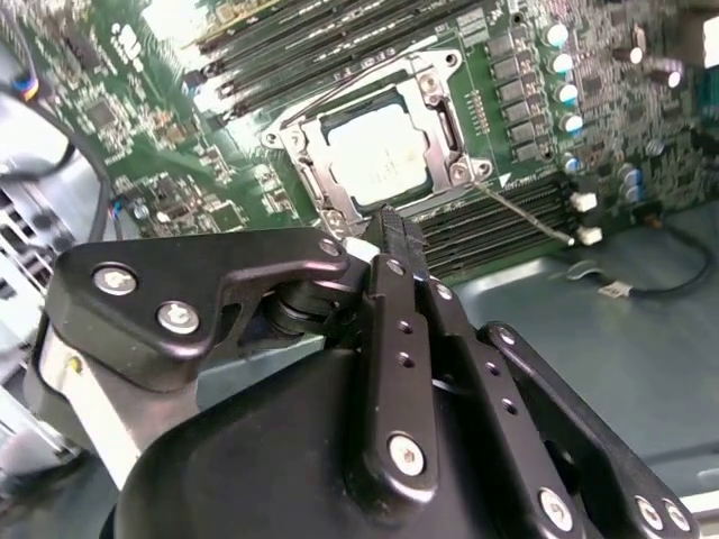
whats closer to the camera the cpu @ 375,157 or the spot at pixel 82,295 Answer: Closer: the spot at pixel 82,295
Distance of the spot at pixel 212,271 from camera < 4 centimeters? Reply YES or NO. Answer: NO
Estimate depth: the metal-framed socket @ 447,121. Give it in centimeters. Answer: 21.4 centimeters, roughly.
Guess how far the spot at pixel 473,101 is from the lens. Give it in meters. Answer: Its depth is about 0.212 meters.
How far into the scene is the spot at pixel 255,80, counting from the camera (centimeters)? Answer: Depth: 20.8 centimeters.
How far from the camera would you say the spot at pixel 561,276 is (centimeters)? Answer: Roughly 23.9 centimeters from the viewpoint.
